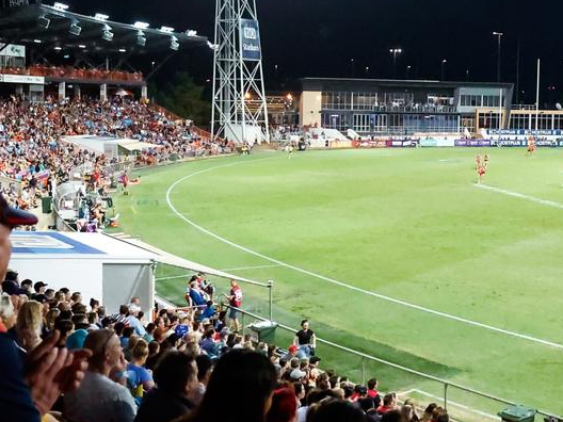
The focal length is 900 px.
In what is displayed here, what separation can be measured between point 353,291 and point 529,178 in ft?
106

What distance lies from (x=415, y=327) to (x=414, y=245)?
34.7 ft

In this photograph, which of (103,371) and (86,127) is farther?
(86,127)

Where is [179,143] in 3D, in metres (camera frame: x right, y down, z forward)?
(-8.35, -5.65, 77.57)

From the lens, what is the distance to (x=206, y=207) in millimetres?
41942

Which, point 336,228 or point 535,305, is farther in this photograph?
point 336,228

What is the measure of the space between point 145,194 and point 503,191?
18578 mm

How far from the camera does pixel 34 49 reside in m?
83.3

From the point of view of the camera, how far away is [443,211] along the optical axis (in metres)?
39.2

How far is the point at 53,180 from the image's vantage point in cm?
4094

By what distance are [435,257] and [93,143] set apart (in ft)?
133

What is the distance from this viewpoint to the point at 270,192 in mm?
47346

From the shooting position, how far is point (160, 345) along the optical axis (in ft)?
40.3

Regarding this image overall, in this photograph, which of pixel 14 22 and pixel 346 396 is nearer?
pixel 346 396

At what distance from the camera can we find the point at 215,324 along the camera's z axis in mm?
17199

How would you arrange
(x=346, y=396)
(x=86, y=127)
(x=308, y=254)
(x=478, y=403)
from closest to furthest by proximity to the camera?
(x=346, y=396)
(x=478, y=403)
(x=308, y=254)
(x=86, y=127)

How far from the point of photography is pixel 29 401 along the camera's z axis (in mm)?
3232

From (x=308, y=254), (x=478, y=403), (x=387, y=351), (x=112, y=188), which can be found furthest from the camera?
(x=112, y=188)

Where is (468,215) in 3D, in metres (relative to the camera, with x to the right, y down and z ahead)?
(7.99, 0.20, 37.74)

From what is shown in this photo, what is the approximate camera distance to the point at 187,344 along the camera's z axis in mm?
11931

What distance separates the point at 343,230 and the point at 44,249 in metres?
17.4

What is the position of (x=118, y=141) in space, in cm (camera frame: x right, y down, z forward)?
(-1149, -498, 6707)

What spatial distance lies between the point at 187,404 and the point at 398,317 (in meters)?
16.6
